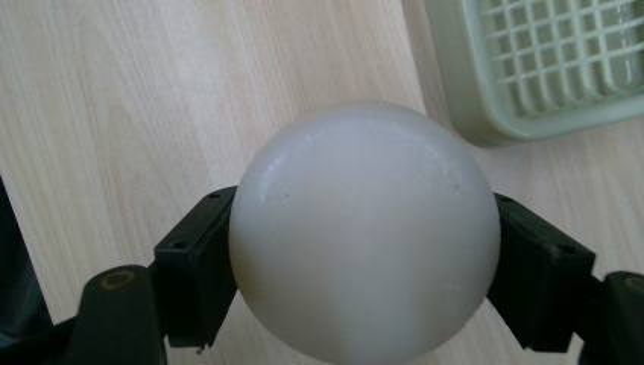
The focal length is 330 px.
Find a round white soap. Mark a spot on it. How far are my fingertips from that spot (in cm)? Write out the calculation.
Where the fingertips would meet: pixel (347, 201), depth ≈ 11.2 cm
Round white soap: pixel (365, 239), depth ≈ 7.0 cm
Forward = object depth − fingertip depth = 7.0 − 11.2 = -4.2 cm
Right of the fingertips ≈ 0.0 cm
Down from the fingertips ≈ 0.6 cm
Straight-line distance = √(forward² + right² + down²) = √((-4.2)² + 0.0² + 0.6²) = 4.2 cm
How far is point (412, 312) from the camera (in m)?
0.071
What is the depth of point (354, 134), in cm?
6.9
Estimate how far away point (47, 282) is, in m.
0.174
